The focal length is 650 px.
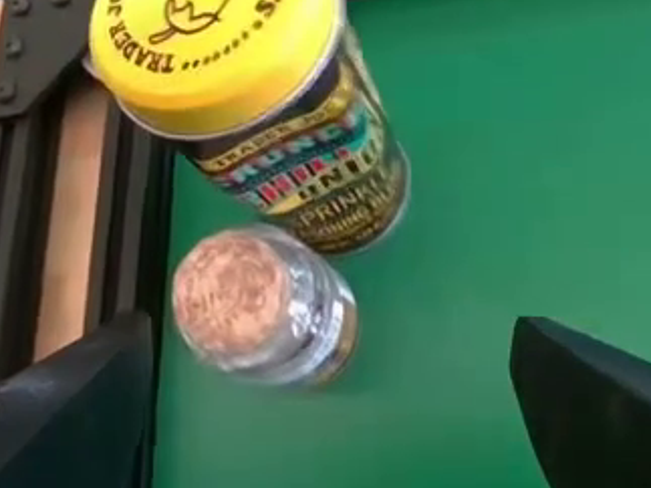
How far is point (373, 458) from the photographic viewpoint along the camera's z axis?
0.193 m

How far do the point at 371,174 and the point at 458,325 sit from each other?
5.6 centimetres

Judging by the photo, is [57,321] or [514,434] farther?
[57,321]

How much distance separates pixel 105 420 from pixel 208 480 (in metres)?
0.128

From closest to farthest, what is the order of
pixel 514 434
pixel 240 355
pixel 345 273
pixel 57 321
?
1. pixel 240 355
2. pixel 514 434
3. pixel 345 273
4. pixel 57 321

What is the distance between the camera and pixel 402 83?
22.0cm

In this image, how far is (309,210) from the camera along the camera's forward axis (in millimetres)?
171

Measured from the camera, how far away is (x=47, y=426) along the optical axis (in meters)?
0.070

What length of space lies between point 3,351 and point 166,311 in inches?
2.40

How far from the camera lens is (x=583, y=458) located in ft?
0.288

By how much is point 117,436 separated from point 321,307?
0.084 metres

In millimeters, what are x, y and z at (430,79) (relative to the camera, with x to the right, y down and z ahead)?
(34, -54, 218)

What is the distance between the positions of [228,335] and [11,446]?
0.296ft

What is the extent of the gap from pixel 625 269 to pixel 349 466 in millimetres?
96

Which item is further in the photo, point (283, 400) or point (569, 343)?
point (283, 400)

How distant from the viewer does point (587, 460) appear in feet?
0.285

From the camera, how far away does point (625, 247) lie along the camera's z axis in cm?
19.0

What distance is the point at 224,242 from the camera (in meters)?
0.161

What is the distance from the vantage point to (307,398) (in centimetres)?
20.3

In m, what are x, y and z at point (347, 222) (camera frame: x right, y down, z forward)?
(0.006, -0.006, 0.187)

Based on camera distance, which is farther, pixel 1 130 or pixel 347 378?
pixel 1 130

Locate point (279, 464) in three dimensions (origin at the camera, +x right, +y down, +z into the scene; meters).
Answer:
(-0.015, 0.067, 0.200)

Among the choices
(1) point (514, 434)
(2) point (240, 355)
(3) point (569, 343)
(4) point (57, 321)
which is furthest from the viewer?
(4) point (57, 321)
